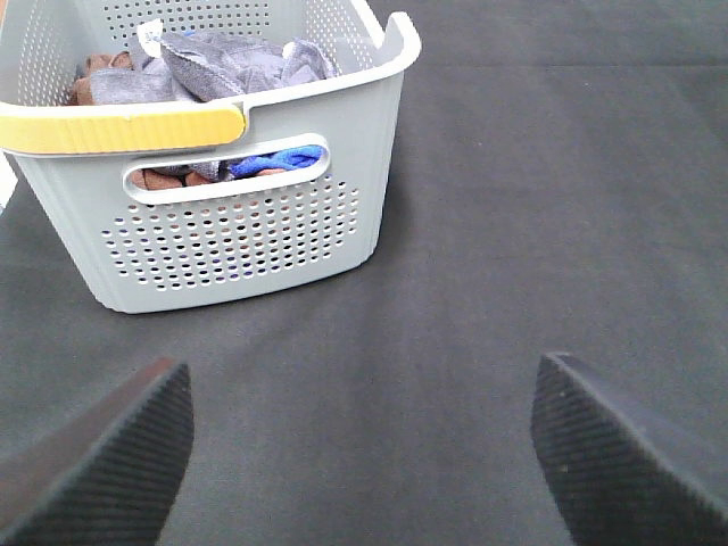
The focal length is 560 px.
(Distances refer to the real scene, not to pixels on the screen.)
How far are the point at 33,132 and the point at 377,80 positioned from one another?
18.2 cm

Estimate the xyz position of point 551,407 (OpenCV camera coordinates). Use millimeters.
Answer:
(37, 31, 111)

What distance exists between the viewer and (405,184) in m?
0.549

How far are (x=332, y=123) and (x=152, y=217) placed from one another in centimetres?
12.8

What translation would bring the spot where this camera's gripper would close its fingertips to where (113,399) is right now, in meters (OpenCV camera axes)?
(-0.042, -0.006, -0.025)

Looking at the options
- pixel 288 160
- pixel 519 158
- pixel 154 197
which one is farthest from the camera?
pixel 519 158

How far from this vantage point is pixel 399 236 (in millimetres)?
503

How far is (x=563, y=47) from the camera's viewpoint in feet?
2.483

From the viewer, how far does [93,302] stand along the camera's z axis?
439mm

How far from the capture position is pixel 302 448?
36.9 centimetres

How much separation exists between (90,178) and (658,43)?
76.0 cm

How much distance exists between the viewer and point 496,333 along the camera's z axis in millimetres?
437

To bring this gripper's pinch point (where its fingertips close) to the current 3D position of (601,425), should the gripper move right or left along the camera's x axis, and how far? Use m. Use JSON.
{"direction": "right", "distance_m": 0.039}

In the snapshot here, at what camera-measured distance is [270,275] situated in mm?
428

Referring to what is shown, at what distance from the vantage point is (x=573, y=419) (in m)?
0.102

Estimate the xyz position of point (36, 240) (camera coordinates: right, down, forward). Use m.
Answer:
(-0.274, -0.006, 0.478)

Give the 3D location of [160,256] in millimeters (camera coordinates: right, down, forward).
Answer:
(-136, 6, 381)

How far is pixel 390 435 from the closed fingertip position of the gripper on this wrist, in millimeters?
274

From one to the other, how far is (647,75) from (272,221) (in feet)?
1.879

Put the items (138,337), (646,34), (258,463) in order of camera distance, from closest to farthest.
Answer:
(258,463) < (138,337) < (646,34)

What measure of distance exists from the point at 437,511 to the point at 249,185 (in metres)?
0.231

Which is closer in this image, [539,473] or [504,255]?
[539,473]

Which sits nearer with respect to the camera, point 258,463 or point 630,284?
point 258,463

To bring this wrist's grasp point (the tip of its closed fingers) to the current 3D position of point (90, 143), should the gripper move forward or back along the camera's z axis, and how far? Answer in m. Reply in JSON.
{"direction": "forward", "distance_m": 0.172}

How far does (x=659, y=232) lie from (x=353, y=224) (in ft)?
0.976

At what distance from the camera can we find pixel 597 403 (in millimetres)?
94

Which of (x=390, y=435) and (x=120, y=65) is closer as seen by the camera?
(x=390, y=435)
